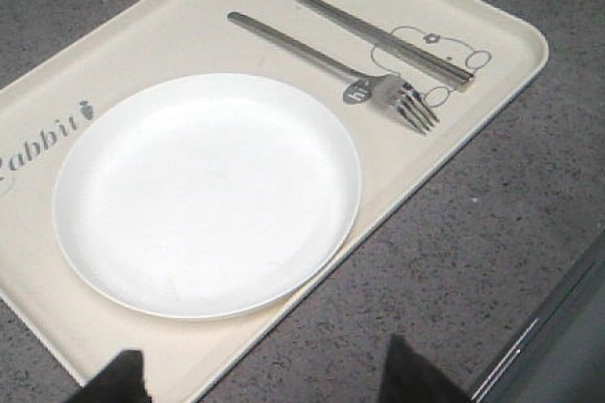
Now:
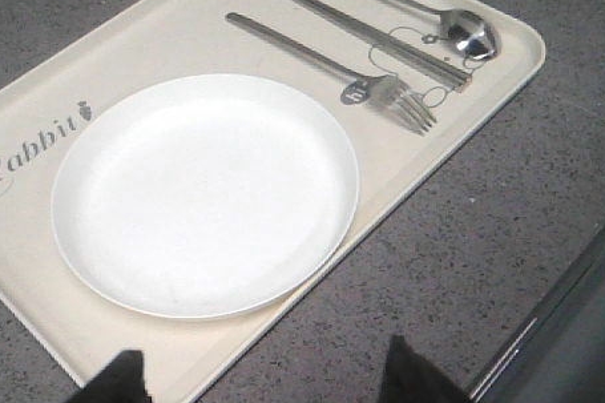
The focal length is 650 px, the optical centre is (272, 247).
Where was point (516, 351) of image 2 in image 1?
[518, 351]
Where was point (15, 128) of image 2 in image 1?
[16, 127]
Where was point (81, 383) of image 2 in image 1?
[82, 383]
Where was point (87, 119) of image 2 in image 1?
[88, 118]
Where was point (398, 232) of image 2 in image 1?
[400, 232]
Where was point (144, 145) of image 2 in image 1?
[145, 145]
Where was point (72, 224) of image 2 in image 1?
[74, 223]
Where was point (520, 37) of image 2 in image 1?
[523, 37]
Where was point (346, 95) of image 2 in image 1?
[348, 94]
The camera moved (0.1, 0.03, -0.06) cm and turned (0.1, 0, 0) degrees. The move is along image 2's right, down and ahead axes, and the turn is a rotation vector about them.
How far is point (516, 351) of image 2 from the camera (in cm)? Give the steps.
Match in image 1: (518, 351)
Lens distortion: small
With the camera's turn undone = (518, 351) rotated by (-0.1, 0, 0) degrees = (518, 352)
Shift in x = 518 - 516 = 2 px, too small to triangulate
Depth ≈ 34.9 cm
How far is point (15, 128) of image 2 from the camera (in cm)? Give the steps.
Match in image 1: (16, 127)
Lens distortion: small
With the camera's turn undone = (16, 127) rotated by (-0.1, 0, 0) degrees = (16, 128)
Shift in x = 16 - 15 = 1 px, too small to triangulate
Depth ≈ 45.1 cm
